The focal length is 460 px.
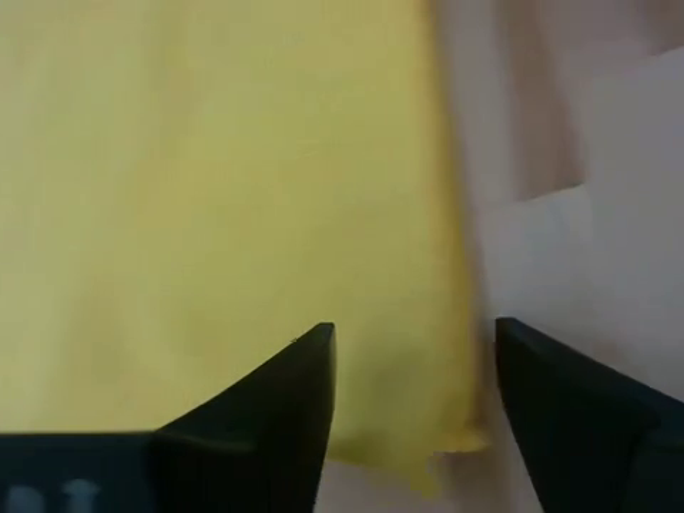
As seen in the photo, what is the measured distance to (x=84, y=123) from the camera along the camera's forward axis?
0.591ft

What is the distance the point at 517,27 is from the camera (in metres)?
0.113

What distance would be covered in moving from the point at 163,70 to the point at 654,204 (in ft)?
0.511

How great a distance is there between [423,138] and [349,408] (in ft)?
0.234

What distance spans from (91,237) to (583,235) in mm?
160

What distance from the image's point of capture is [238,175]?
14.5 centimetres

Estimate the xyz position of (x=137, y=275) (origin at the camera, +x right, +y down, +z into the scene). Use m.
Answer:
(-0.068, 0.007, 0.158)

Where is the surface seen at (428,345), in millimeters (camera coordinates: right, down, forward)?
(21, 22, 111)

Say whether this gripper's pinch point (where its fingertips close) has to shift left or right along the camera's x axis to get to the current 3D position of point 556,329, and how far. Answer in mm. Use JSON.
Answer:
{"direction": "right", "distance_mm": 32}

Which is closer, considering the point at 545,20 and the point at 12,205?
the point at 545,20

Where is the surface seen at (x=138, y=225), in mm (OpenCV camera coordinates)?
(-69, -10, 161)

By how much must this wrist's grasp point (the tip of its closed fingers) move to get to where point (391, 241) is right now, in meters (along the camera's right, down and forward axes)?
(-0.004, -0.024, 0.010)

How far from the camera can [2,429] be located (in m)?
0.182

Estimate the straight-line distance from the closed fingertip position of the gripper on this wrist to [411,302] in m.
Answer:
0.010

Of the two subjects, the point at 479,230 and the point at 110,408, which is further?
the point at 110,408

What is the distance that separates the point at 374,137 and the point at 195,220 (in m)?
0.064

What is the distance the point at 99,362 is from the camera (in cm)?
16.2

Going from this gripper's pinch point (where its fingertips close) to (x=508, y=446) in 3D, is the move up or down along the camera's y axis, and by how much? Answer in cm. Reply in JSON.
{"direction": "down", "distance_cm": 2.3}

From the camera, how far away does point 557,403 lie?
0.073m

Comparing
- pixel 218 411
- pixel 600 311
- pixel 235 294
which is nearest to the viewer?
pixel 218 411

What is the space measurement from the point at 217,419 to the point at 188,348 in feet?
0.291

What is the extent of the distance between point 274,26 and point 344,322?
3.70 inches

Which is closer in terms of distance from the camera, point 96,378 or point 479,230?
point 479,230

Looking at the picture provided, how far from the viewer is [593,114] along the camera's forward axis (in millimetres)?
103

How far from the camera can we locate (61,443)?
3.6 centimetres

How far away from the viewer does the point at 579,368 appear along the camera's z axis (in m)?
0.075

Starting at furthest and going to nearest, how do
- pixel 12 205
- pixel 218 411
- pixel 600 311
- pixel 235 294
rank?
pixel 12 205 > pixel 235 294 > pixel 600 311 > pixel 218 411
